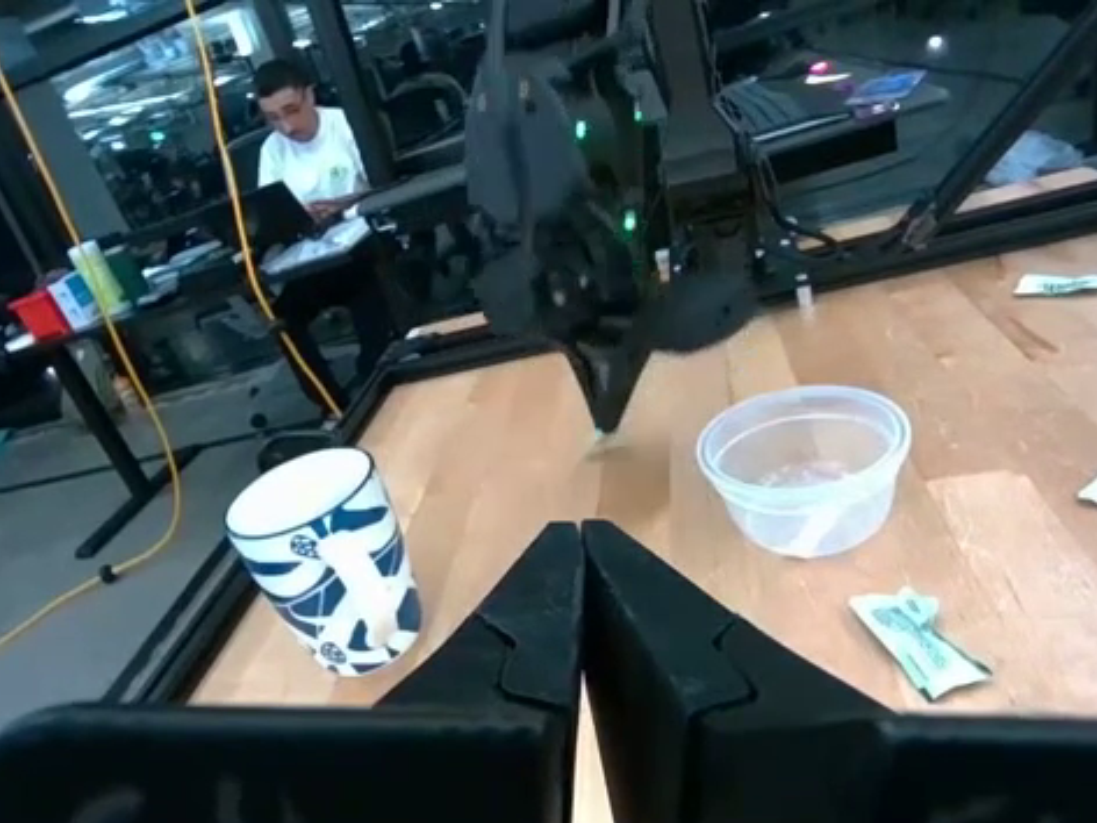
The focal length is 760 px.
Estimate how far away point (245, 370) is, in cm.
356.1
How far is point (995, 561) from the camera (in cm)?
34.6
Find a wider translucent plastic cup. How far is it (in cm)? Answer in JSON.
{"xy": [800, 452], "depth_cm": 43.8}
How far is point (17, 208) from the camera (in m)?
3.461
